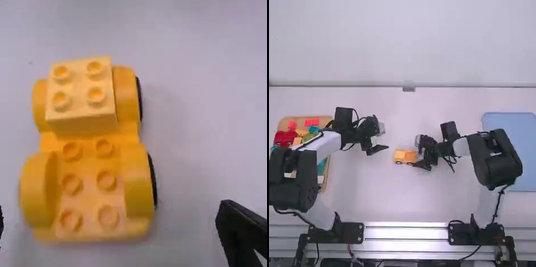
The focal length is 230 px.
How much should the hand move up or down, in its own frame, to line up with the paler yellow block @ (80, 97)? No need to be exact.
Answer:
Up 4 centimeters
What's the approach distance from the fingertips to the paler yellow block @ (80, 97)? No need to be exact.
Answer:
3 centimeters
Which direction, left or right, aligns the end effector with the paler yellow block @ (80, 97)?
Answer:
Left
